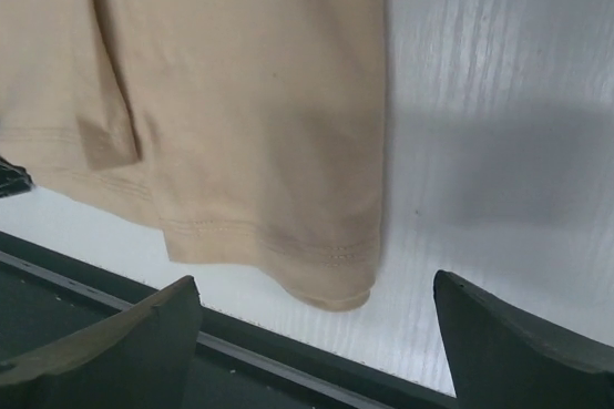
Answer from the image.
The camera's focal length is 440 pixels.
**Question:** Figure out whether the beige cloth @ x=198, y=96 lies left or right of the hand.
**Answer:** left

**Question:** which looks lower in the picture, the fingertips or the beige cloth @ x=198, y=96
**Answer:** the fingertips

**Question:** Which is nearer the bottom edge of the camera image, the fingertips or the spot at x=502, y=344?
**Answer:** the spot at x=502, y=344

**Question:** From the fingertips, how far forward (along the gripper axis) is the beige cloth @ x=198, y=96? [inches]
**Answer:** 3.6

